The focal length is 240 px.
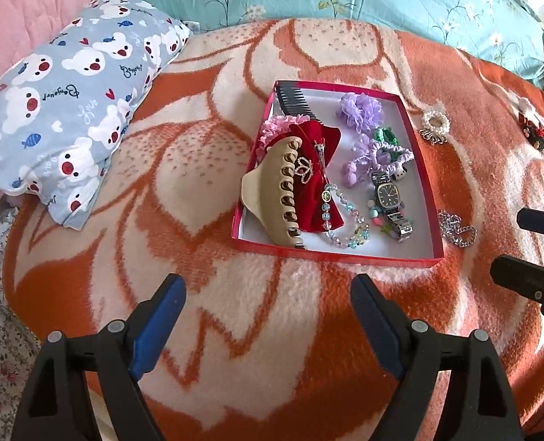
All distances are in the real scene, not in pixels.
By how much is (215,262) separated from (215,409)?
0.147 metres

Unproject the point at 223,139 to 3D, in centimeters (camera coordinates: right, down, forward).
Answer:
(-6.9, -11.5, 32.5)

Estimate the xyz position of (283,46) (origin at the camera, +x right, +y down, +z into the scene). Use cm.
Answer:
(2.7, -37.3, 42.3)

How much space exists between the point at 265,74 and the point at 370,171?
287 mm

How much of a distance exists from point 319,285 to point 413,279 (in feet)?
0.332

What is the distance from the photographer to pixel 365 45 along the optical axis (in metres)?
0.408

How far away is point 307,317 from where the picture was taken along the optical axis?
8.03 inches

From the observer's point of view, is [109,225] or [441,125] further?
[441,125]

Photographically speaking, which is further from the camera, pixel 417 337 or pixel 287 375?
pixel 287 375

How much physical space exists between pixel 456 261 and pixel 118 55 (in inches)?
22.97

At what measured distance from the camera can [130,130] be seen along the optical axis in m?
0.360

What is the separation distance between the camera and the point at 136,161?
1.055 feet

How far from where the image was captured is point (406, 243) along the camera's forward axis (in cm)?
22.9

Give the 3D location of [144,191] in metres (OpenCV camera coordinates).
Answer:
(-0.170, -0.038, 0.290)

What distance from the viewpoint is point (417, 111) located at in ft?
1.188

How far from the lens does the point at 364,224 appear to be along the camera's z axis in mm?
244

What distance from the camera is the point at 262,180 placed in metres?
0.235

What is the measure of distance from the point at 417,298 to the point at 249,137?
0.288 meters

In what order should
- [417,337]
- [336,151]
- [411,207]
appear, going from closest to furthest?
1. [417,337]
2. [411,207]
3. [336,151]

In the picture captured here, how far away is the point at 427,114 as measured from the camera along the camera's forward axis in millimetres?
343

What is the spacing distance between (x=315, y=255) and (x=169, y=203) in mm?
182

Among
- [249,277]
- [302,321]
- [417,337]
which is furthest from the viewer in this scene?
[249,277]

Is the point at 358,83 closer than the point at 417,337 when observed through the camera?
No
